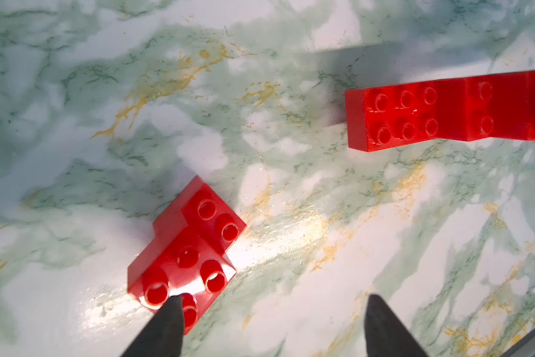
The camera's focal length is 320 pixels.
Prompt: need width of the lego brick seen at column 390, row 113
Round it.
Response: My estimate is 3 cm.

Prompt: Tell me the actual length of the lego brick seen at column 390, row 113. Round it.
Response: Estimated 5 cm.

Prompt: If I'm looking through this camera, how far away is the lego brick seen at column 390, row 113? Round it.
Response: 17 cm.

